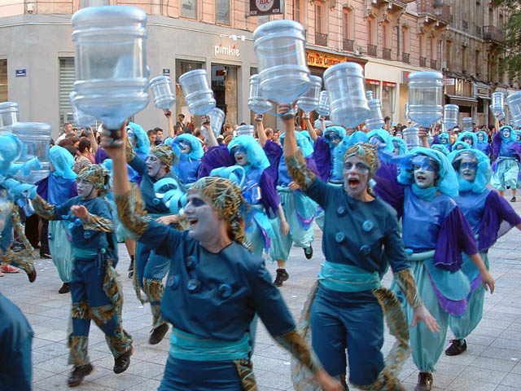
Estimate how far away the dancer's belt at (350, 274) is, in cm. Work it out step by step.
Edge pixels: (318, 273), (381, 285)
True size: about 40.1 cm
Size in the image = sqrt((381 - 318)^2 + (285 - 273)^2) = 64 px
Focal length: about 700 px
Distance = focal length * true size / size in the image = 700 * 40.1 / 64 = 438.6 cm
